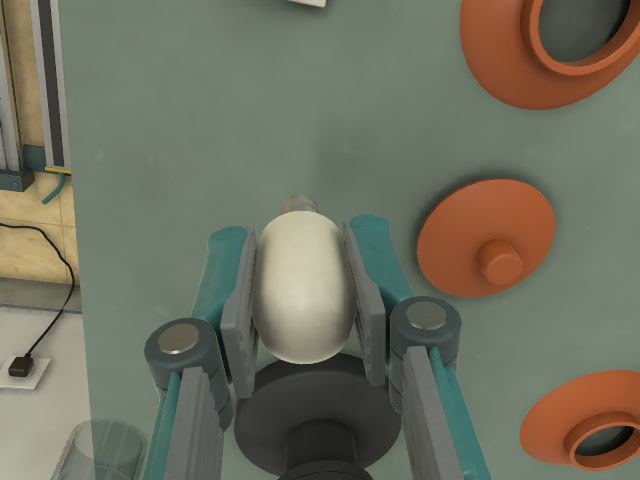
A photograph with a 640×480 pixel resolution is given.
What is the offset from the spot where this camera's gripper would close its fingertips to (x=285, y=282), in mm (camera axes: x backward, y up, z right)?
(19, 2, -4)

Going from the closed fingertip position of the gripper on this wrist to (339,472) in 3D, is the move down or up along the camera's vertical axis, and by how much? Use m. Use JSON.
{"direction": "down", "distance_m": 0.124}

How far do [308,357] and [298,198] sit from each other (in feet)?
0.21

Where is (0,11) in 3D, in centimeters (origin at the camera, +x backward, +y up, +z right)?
(-90.1, 42.7, -59.7)

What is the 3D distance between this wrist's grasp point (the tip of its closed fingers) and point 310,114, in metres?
0.13

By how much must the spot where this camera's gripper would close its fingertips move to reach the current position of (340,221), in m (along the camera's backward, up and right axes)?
(-0.140, 0.023, 0.016)

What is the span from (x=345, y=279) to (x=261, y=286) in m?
0.02

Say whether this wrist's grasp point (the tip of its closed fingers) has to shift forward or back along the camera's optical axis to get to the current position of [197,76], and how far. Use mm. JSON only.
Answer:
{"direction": "forward", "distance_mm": 93}

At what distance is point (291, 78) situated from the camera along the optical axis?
0.23 m

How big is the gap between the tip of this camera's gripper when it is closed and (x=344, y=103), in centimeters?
13.3

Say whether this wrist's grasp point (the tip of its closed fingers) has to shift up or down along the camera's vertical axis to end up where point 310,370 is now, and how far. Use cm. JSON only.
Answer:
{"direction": "down", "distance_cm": 7.3}

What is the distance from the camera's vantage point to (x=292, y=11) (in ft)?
0.71

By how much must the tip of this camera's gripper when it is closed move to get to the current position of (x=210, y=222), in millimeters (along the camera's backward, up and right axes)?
(-134, 22, -57)

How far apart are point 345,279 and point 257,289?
0.02 meters

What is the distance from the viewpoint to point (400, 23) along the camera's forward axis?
0.22 metres

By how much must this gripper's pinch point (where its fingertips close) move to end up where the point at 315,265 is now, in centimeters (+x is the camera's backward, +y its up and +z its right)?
(1.5, 0.6, 0.4)

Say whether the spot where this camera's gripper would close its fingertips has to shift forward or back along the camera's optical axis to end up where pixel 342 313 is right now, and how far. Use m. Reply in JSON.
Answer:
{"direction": "back", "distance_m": 0.020}

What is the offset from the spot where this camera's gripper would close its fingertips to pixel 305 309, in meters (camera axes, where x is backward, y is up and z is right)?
(0.023, -0.004, 0.001)

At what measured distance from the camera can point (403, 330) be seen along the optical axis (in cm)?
9.9

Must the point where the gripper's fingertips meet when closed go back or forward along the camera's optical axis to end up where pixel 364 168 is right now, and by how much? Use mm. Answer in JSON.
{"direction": "forward", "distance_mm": 124}
